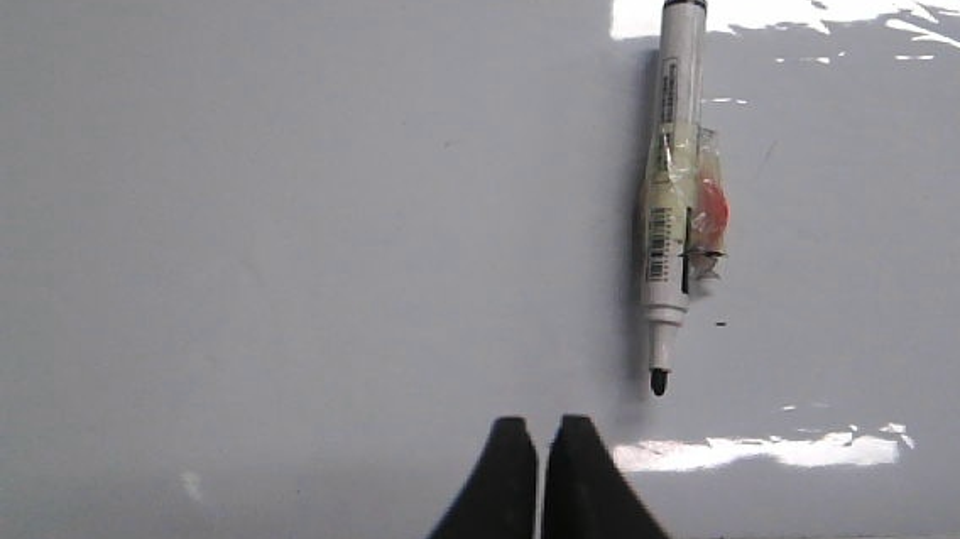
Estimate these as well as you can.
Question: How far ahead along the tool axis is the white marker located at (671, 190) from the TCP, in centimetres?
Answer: 15.2 centimetres

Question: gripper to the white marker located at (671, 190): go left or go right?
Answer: right

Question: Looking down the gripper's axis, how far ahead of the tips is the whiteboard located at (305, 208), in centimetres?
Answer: 17.2 centimetres

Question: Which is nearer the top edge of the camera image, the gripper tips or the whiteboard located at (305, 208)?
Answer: the whiteboard located at (305, 208)

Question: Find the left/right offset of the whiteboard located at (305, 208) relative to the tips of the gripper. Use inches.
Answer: left: 3.0 inches

